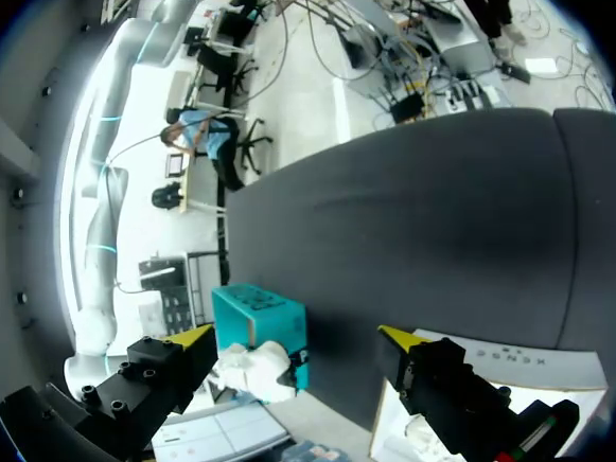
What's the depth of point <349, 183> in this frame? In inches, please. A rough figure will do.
About 18in from the camera.

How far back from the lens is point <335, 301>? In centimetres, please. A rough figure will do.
Depth: 50cm.

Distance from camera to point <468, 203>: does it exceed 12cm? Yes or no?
yes

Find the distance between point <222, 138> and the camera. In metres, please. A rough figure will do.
Its depth is about 1.97m.

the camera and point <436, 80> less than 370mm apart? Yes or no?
no

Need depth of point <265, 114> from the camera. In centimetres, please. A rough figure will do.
Estimated at 231cm.

